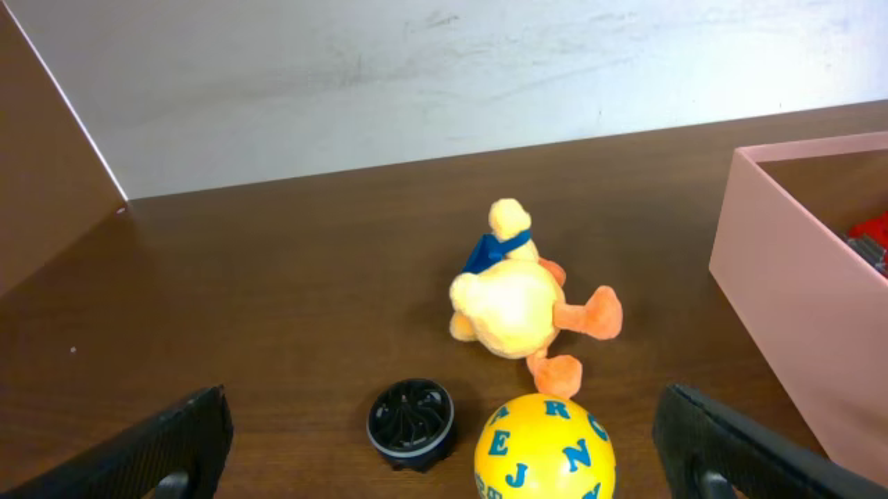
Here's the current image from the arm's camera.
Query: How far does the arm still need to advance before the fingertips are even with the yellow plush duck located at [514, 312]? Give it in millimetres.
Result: Estimated 168 mm.
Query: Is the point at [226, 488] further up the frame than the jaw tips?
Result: No.
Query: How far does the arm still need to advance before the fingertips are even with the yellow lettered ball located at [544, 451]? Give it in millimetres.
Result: Estimated 74 mm.
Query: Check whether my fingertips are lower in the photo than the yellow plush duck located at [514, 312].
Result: Yes.
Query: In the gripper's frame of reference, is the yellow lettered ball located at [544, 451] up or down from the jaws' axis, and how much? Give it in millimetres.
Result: Move the gripper 101 mm down.
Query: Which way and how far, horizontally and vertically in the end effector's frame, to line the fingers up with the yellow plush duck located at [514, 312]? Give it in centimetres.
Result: The gripper should go 4.3 cm to the right and 8.8 cm down.
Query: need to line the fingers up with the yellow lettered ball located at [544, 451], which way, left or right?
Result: Right for the yellow lettered ball located at [544, 451].
